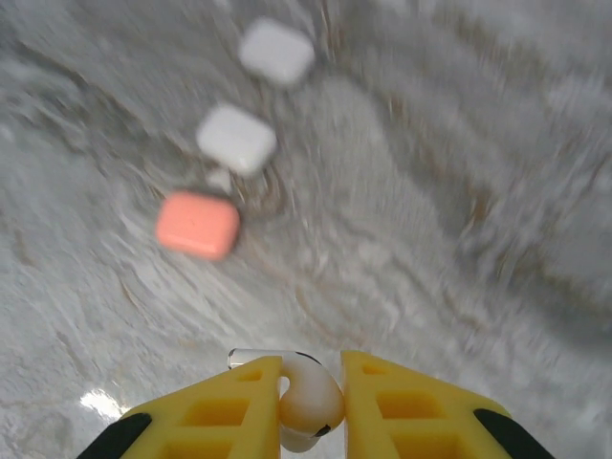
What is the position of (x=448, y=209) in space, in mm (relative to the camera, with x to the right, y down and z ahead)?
(104, -14, 276)

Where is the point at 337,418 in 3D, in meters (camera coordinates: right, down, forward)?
(0.007, 0.045, 0.089)

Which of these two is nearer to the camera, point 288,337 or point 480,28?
point 288,337

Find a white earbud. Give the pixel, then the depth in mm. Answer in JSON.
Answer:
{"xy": [311, 409], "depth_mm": 85}

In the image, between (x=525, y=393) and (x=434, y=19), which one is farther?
(x=434, y=19)

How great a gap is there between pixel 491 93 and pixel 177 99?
26.0cm

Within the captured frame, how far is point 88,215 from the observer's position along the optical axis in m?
0.299

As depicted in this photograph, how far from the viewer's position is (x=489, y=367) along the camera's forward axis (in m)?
0.247

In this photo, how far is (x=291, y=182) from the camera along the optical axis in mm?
292

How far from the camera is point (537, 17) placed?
30.9 cm

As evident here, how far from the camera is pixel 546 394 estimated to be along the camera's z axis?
240mm

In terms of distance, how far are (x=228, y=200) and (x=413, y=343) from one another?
0.172 m

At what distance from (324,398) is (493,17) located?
34.9cm

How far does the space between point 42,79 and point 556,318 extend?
46.1 centimetres

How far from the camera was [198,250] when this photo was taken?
0.868 ft

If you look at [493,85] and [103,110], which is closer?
[493,85]

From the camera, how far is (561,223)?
0.266 m

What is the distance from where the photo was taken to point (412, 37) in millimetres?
314

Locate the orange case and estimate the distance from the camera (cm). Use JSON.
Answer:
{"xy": [198, 225], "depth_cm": 26.7}
